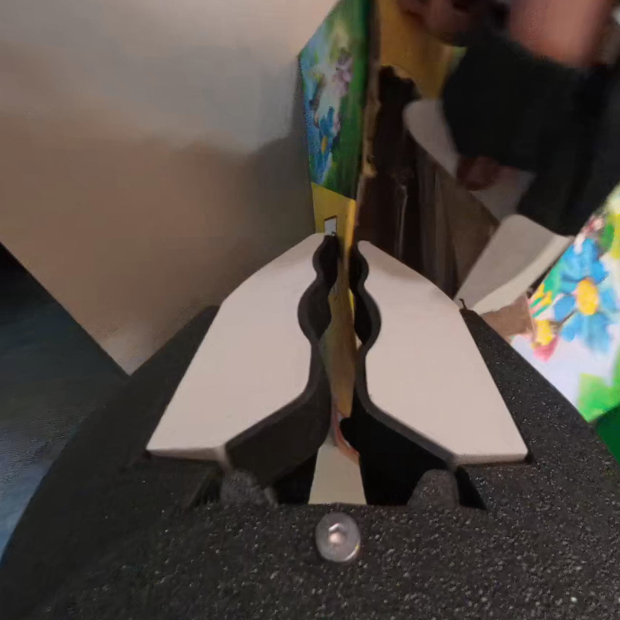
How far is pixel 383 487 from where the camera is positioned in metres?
0.196

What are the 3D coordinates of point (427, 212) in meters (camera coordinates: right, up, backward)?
(0.044, 0.037, -0.133)

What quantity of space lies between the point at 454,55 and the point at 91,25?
0.420 feet

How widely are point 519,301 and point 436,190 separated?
50mm

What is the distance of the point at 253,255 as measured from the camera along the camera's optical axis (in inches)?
6.58

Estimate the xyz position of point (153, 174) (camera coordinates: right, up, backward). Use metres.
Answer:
(-0.059, 0.053, -0.147)

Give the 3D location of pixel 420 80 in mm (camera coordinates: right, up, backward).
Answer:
(39, 80, -121)

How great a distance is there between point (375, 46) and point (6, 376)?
28.5cm

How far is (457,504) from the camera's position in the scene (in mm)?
58

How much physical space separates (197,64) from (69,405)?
236mm

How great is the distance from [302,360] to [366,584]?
41mm

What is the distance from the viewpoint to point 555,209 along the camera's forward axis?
0.085 m

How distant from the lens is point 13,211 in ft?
0.431

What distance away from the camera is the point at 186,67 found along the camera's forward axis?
0.147 m

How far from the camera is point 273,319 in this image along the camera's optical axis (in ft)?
0.302

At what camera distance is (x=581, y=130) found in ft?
0.243

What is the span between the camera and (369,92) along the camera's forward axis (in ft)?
0.382
